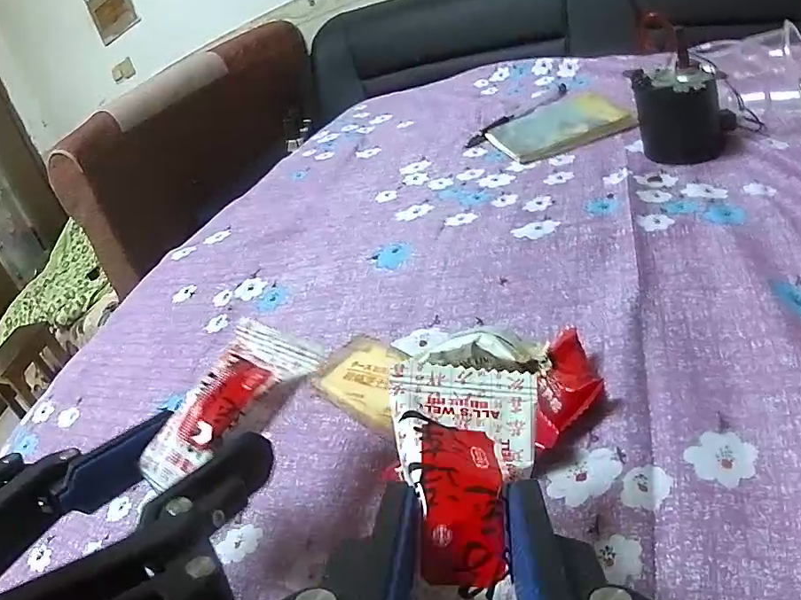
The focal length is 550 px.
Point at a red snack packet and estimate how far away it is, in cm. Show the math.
Pixel: (567, 387)
Edges: (540, 374), (583, 414)
Span in pixels = √((583 − 540)² + (414 − 374)²) = 59 px
Real span ≈ 2.2 cm
Depth = focal length × real span / span in pixels = 550 × 2.2 / 59 = 20.5 cm
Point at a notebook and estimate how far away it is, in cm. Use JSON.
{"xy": [577, 120], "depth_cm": 40.8}
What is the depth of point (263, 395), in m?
0.17
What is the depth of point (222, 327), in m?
0.33
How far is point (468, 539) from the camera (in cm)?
11.1
